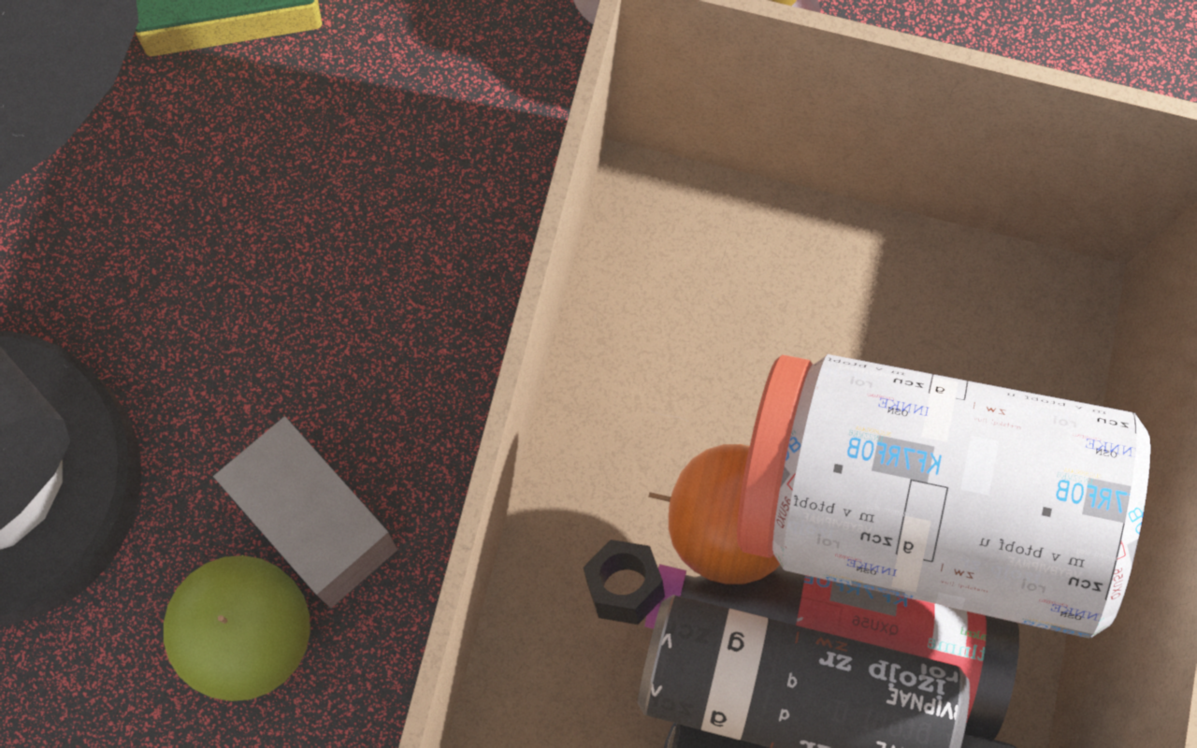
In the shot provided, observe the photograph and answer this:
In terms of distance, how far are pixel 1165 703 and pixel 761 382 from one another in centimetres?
26.1

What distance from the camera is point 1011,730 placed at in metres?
0.765

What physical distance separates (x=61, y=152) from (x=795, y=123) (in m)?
0.385

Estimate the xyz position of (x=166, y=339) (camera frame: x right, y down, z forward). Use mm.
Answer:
(-221, -17, 802)

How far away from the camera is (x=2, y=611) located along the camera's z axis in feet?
2.397

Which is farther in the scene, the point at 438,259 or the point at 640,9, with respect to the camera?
the point at 438,259

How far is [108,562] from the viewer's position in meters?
0.765

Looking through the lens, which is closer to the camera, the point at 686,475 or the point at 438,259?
the point at 686,475

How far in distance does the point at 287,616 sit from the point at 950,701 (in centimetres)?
29.8

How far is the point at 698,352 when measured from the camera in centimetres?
80.9

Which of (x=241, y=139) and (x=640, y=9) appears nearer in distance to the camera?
(x=640, y=9)

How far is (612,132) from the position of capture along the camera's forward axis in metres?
0.828

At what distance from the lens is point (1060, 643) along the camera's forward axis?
0.777 meters

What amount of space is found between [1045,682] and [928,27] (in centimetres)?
35.9

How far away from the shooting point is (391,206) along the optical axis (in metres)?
0.826

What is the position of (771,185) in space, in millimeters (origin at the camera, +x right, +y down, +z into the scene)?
(93, -101, 835)

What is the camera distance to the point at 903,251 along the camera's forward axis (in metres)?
0.828
